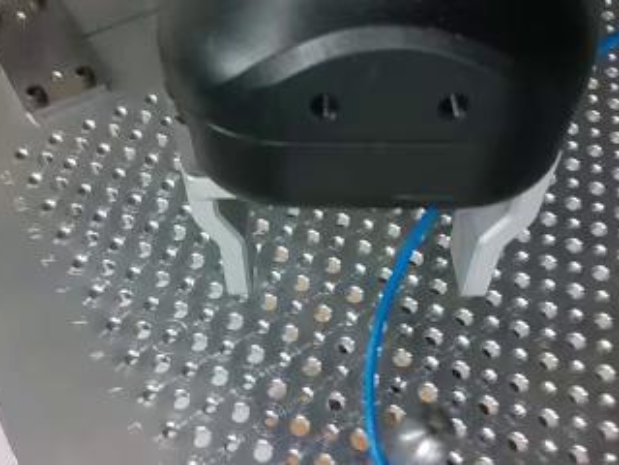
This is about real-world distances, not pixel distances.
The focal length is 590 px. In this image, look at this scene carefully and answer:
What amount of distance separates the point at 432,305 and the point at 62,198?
0.207 metres

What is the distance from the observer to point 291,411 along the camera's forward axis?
0.271 metres

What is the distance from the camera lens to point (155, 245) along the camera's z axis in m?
0.312

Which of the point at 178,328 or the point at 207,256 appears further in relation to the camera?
the point at 207,256

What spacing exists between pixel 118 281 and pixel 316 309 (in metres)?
0.102

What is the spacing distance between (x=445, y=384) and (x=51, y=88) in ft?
0.922

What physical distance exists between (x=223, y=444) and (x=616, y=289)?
0.218 metres

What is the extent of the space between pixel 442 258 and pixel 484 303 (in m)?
0.032

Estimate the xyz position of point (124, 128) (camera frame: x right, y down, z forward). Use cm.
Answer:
(-10.9, -6.1, 34.9)

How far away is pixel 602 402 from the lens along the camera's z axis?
11.10 inches

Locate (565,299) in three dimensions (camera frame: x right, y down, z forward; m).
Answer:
(0.135, 0.035, 0.308)

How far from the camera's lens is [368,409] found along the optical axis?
269mm

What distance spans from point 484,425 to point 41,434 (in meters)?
0.202

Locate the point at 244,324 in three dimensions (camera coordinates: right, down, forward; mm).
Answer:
(-32, 46, 292)

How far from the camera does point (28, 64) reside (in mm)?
363

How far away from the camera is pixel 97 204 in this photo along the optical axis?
1.058 feet

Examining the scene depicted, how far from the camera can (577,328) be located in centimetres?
30.0

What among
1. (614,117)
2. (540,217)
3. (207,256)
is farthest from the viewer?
(614,117)

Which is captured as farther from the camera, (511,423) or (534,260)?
(534,260)

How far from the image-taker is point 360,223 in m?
0.325

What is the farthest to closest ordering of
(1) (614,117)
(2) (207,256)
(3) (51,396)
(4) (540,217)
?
(1) (614,117), (4) (540,217), (2) (207,256), (3) (51,396)

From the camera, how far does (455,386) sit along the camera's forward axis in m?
0.282

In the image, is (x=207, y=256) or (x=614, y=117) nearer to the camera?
(x=207, y=256)
